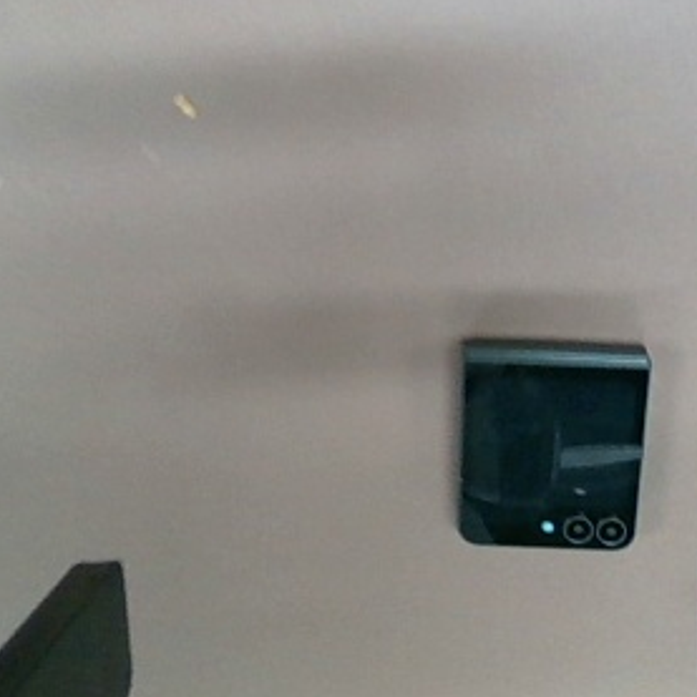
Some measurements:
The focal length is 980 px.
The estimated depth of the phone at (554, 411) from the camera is 0.358 m.
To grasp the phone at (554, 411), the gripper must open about 0.066 m.
